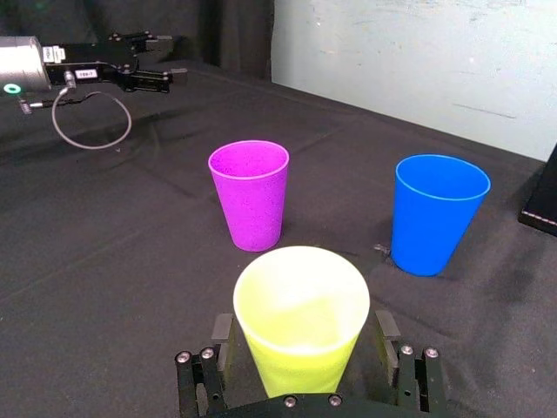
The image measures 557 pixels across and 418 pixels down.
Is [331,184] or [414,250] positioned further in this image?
[331,184]

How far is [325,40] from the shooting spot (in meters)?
0.883

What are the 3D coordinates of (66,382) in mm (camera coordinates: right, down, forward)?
(-135, 106, 213)

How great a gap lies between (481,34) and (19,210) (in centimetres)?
77.3

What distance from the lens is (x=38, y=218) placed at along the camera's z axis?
13.89 inches

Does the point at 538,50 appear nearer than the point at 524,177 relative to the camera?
No

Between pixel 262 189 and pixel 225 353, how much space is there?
130 millimetres

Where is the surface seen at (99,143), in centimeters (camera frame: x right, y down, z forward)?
(-26.2, -10.3, 49.0)

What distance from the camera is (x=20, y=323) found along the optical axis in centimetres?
25.0

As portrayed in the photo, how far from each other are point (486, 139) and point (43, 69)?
0.753m

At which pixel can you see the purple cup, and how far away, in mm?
(250, 192), 254 mm

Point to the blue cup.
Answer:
[435,212]

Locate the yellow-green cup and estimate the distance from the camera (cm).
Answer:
(303, 317), 20.0 cm

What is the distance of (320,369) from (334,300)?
4.6 cm

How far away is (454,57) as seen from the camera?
2.220ft

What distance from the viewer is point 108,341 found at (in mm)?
235

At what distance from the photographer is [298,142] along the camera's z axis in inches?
18.85

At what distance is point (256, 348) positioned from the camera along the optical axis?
160 mm

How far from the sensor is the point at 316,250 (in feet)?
0.602

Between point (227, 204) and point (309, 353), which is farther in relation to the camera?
point (227, 204)
